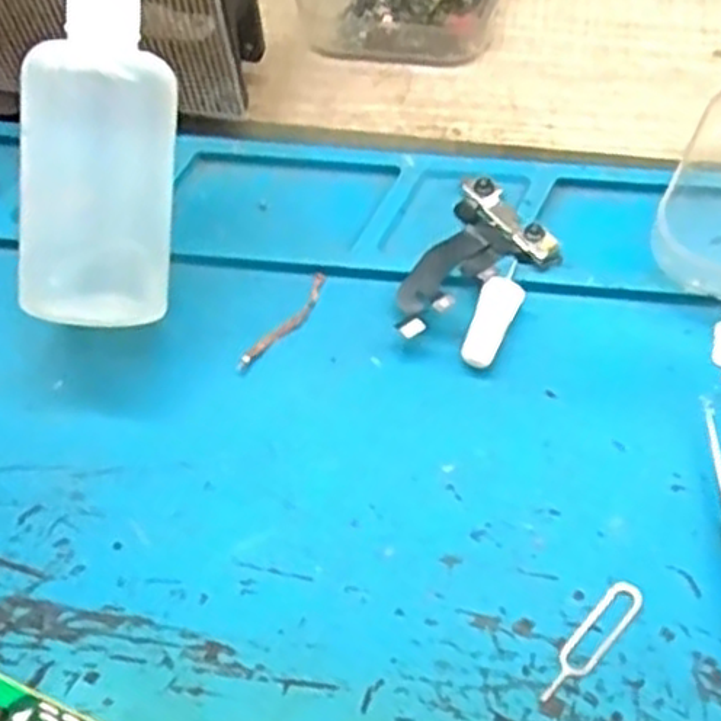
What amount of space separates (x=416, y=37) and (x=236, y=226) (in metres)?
0.086

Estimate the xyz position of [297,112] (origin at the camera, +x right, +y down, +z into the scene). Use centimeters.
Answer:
(-1.9, -7.6, 29.2)

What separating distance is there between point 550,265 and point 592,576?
0.272 ft

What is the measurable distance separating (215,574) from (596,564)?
0.089 metres

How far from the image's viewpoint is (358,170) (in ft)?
0.889

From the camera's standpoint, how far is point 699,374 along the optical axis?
234mm

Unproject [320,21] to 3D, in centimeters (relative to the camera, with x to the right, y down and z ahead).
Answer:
(-1.2, -10.8, 30.4)

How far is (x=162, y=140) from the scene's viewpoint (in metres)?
0.231

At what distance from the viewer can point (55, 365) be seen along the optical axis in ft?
0.823

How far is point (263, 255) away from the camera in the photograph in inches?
10.21

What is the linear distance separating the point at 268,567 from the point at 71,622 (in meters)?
0.046

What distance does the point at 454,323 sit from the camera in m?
0.242

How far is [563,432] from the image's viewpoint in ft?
0.757

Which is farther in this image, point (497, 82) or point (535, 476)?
point (497, 82)

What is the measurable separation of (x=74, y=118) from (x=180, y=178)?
0.056 m

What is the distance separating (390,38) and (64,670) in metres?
0.202

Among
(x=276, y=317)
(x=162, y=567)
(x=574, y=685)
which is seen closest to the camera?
(x=574, y=685)

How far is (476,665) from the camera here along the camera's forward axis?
0.206m

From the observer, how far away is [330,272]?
0.838 ft

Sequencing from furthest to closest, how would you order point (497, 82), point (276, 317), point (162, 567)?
point (497, 82) > point (276, 317) > point (162, 567)

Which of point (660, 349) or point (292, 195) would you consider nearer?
point (660, 349)

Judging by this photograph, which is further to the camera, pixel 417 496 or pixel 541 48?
pixel 541 48

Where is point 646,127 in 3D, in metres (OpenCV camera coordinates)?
(0.085, -0.070, 0.278)
